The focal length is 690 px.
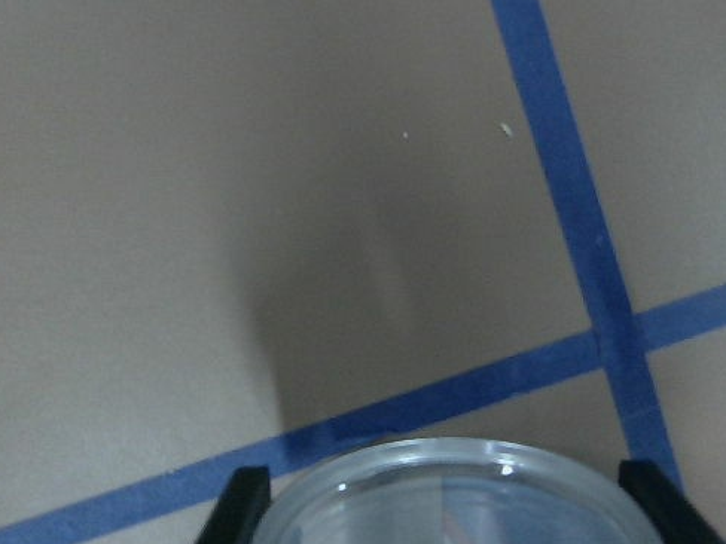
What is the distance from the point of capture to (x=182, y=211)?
0.517ft

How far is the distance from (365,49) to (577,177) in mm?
57

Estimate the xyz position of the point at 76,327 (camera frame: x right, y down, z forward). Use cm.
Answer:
(-6.6, 1.3, 16.2)

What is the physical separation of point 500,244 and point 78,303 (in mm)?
98

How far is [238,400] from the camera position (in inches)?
6.52

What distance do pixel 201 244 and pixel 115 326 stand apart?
0.091ft

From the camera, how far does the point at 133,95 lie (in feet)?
0.502

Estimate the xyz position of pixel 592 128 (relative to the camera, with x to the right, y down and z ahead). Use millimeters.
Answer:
(52, -33, 155)

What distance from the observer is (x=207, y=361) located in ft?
0.538

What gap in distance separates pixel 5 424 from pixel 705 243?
0.170 meters

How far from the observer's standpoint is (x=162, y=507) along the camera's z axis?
17.0cm

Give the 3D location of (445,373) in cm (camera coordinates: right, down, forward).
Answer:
(2.0, 2.4, 16.5)

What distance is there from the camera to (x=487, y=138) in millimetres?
155

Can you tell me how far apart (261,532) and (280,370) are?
0.036m

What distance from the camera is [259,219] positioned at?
158 mm

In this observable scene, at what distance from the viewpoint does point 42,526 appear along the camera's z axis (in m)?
0.171

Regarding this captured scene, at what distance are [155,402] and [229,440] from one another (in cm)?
2.0

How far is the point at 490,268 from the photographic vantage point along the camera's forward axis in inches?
6.31
